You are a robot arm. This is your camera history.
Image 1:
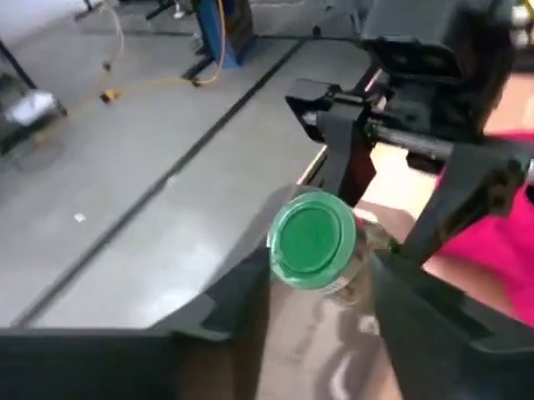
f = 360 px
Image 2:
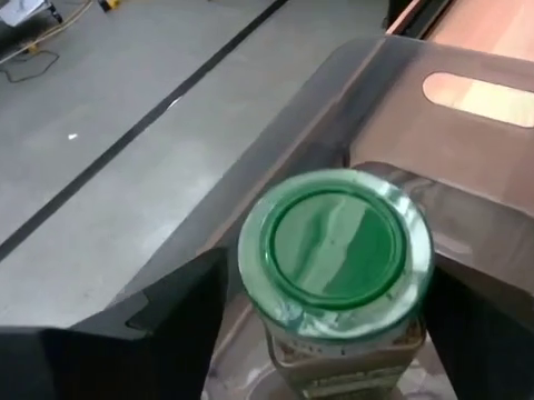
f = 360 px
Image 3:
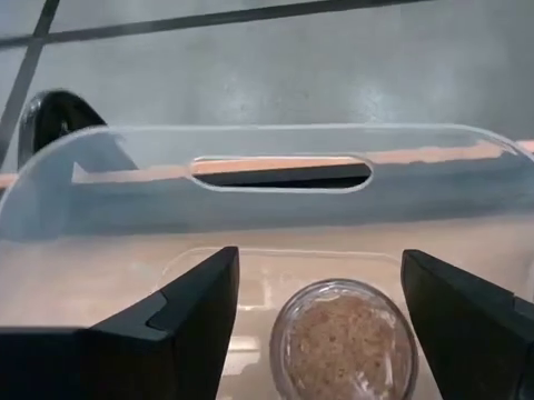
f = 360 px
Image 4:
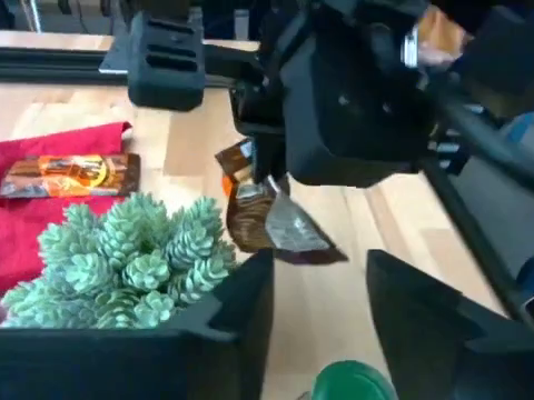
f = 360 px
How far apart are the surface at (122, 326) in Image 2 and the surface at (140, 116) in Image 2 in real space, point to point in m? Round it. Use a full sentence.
From the surface at (122, 326) in Image 2 to the surface at (140, 116) in Image 2 it is 1.9 meters.
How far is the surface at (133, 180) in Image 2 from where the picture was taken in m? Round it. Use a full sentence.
Measured from the camera, the surface at (133, 180) in Image 2 is 1.5 meters away.
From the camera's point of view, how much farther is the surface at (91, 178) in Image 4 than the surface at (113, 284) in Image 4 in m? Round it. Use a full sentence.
The surface at (91, 178) in Image 4 sits deeper in the scene than the surface at (113, 284) in Image 4, by 0.2 meters.
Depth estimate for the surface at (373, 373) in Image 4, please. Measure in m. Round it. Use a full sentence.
The camera sees the surface at (373, 373) in Image 4 at a depth of 0.2 meters.
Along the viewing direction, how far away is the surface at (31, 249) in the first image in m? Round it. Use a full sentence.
From where the picture was taken, the surface at (31, 249) in the first image is about 1.9 meters away.
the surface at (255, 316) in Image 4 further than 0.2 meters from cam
No
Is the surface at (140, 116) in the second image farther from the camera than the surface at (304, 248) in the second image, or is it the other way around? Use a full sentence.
Of the surface at (140, 116) in the second image and the surface at (304, 248) in the second image, the one sitting further away is the surface at (140, 116) in the second image.
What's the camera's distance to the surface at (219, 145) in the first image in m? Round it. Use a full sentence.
The depth of the surface at (219, 145) in the first image is 2.1 meters.
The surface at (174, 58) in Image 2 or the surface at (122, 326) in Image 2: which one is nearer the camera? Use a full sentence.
The surface at (174, 58) in Image 2 and the surface at (122, 326) in Image 2 differ in depth, and the closer of them is the surface at (122, 326) in Image 2.
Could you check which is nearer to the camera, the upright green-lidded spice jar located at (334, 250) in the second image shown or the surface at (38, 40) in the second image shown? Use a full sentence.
In the depth comparison of the upright green-lidded spice jar located at (334, 250) in the second image shown and the surface at (38, 40) in the second image shown, the closer one is the upright green-lidded spice jar located at (334, 250) in the second image shown.
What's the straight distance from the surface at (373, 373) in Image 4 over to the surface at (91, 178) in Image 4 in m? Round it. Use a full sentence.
The distance of the surface at (373, 373) in Image 4 from the surface at (91, 178) in Image 4 is about 0.3 meters.
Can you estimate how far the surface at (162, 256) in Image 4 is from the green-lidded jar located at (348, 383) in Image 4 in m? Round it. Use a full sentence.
The surface at (162, 256) in Image 4 lies at a distance from the green-lidded jar located at (348, 383) in Image 4 of about 0.1 meters.
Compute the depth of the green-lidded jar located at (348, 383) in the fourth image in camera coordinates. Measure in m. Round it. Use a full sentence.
Along the camera's viewing axis, the green-lidded jar located at (348, 383) in the fourth image is 0.2 meters out.
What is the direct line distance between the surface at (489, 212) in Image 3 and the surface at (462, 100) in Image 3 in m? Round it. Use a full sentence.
The vector from the surface at (489, 212) in Image 3 to the surface at (462, 100) in Image 3 has a length of 1.2 meters.
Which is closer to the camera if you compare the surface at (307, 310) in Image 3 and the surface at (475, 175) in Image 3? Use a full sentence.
Between the surface at (307, 310) in Image 3 and the surface at (475, 175) in Image 3, the one more in the foreground is the surface at (307, 310) in Image 3.
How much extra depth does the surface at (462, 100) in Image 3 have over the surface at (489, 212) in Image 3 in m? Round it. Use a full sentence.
Behind the surface at (489, 212) in Image 3, at a greater camera distance, sits the surface at (462, 100) in Image 3, by 1.0 meters.
